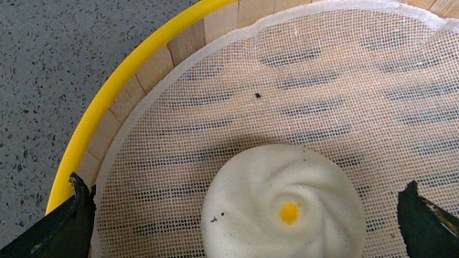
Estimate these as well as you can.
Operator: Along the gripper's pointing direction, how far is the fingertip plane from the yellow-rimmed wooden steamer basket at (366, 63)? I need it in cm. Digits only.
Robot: 8.4
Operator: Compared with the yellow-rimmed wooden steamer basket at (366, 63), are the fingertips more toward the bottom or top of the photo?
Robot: bottom
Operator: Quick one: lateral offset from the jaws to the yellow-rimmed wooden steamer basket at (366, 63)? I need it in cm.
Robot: 6.4 right
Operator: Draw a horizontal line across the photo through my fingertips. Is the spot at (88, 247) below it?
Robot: yes
